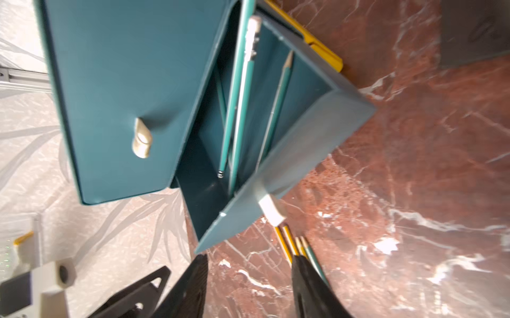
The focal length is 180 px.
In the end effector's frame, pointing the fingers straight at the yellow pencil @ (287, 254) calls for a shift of 2.2 in to the right and 6.0 in down.
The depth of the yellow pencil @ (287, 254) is 10.7 in.
